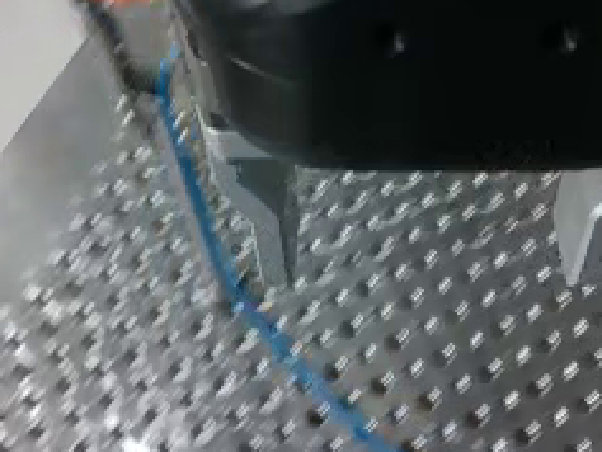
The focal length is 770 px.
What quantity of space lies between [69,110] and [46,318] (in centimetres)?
11.6

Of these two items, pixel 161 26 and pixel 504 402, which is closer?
pixel 504 402

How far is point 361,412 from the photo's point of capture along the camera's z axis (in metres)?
0.31

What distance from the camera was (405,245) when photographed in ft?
1.14

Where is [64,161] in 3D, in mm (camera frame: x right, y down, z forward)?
(-114, -31, 386)

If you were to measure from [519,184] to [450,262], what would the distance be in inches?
2.15

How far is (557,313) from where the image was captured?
32.3 cm

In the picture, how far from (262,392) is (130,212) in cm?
11.0

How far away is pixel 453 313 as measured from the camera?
327 mm

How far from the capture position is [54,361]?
33.3 cm

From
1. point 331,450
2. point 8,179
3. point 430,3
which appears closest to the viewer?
point 430,3

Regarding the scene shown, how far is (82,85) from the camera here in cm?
41.2

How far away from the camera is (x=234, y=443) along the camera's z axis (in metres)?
0.31

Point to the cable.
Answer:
(207, 227)

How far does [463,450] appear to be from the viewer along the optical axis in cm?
29.9

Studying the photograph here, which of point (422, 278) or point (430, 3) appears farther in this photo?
point (422, 278)

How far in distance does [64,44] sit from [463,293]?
0.26m

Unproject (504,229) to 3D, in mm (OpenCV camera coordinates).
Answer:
(93, 2, 346)
